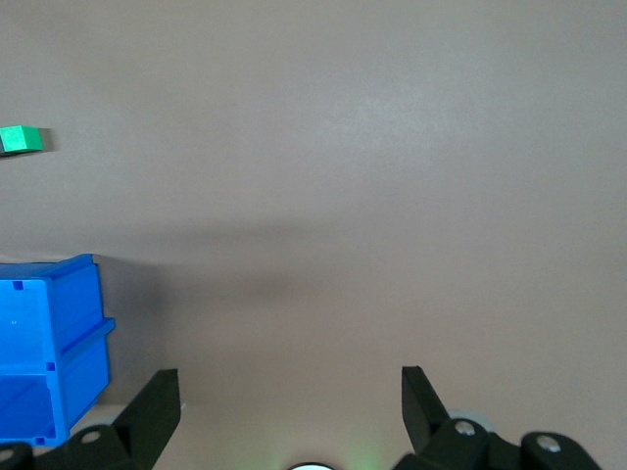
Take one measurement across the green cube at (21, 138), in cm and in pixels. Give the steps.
True span: about 3.9 cm
Endpoints: (21, 125), (21, 152)
Apparent span = 152 - 125 = 27 px
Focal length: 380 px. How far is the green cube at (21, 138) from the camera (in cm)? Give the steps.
Depth = focal length * true span / apparent span = 380 * 3.9 / 27 = 54.9 cm
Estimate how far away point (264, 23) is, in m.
0.559
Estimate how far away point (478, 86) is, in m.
0.565
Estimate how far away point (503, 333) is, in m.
0.641
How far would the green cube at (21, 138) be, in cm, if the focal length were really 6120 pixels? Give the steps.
Depth = focal length * true span / apparent span = 6120 * 3.9 / 27 = 884.0 cm
